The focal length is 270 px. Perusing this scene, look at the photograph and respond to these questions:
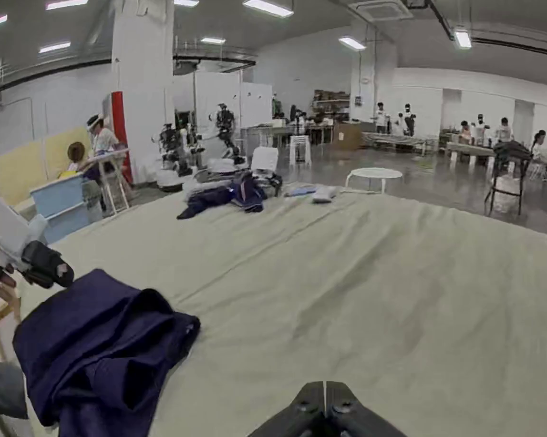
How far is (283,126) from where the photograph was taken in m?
5.34

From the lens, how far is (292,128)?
18.125ft

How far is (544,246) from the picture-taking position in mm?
494

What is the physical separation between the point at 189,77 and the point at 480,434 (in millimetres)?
5907

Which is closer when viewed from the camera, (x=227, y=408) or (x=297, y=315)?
(x=227, y=408)

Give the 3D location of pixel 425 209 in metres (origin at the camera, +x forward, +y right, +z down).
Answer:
(0.800, 0.495, -0.044)

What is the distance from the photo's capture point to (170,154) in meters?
3.80

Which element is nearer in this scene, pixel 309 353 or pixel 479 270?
pixel 309 353

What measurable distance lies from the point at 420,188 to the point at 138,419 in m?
3.62

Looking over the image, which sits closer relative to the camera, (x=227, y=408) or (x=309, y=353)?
(x=227, y=408)

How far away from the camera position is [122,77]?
12.510 ft

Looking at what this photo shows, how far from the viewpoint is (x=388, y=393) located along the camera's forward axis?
0.763 feet

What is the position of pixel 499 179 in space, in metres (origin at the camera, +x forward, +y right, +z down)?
(2.191, 2.330, -0.529)

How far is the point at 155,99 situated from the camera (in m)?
4.18

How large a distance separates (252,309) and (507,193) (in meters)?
2.92

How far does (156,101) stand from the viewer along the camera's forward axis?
4.19 meters

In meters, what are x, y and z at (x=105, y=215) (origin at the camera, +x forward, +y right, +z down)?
(3.085, -2.130, -0.125)

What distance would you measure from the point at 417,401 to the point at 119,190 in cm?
395.9

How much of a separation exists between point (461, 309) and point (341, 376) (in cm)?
23.1

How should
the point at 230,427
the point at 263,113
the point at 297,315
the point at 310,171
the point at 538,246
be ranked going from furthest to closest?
the point at 263,113 → the point at 310,171 → the point at 538,246 → the point at 297,315 → the point at 230,427

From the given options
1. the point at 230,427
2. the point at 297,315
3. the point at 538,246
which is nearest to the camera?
the point at 230,427

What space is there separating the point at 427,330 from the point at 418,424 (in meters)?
0.15

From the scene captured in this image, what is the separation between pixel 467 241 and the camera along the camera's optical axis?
555mm
